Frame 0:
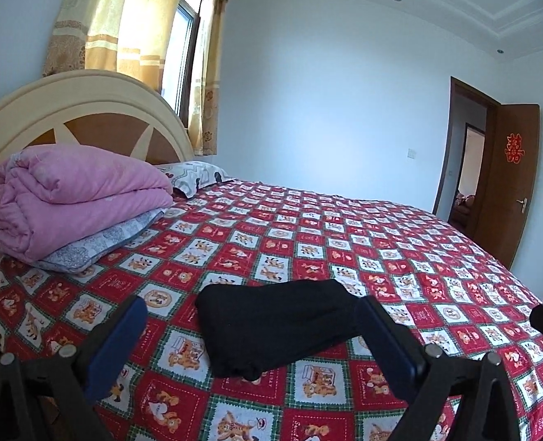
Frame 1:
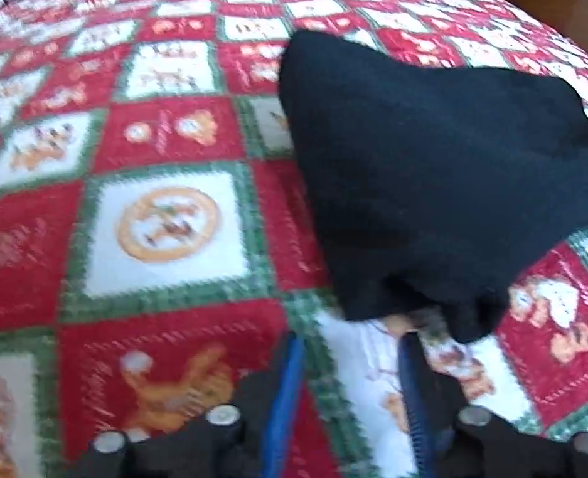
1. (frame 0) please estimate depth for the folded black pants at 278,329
The camera is 362 millimeters from the folded black pants at 278,329.
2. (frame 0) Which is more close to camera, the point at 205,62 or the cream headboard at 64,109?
Pretty sure it's the cream headboard at 64,109.
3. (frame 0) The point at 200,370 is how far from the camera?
That's 281 millimeters.
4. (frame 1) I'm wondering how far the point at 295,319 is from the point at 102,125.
That's roughly 193 millimeters.
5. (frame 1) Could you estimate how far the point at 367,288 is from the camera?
Roughly 145 millimeters.
